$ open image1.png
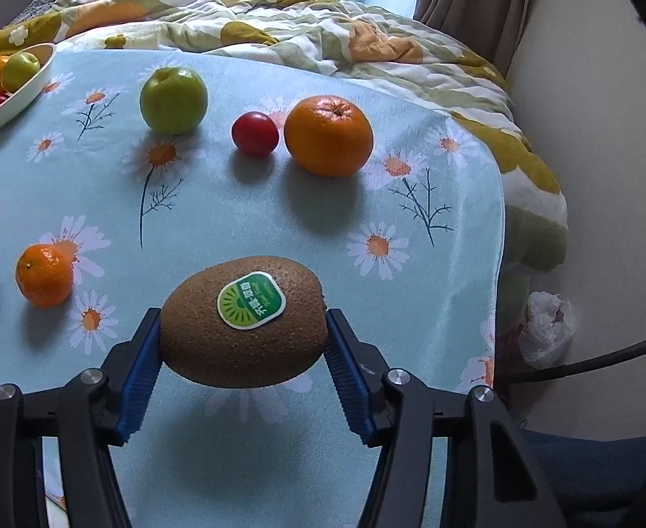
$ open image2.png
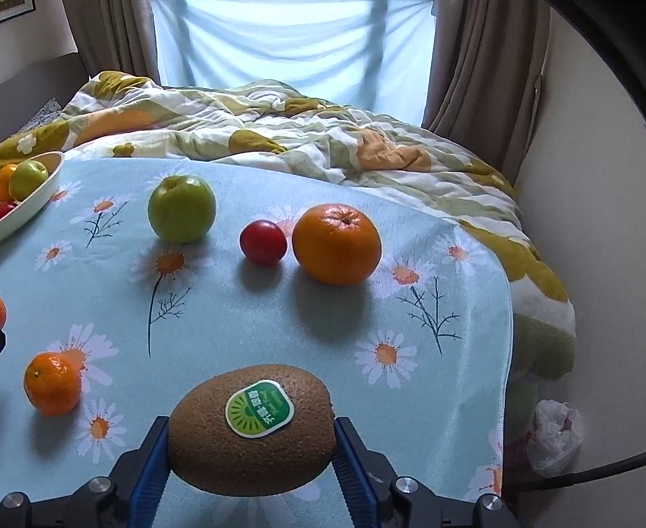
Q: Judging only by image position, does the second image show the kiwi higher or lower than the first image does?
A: Lower.
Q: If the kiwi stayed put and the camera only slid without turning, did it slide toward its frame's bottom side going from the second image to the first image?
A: Yes.
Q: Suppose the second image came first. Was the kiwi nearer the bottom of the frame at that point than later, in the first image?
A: Yes.
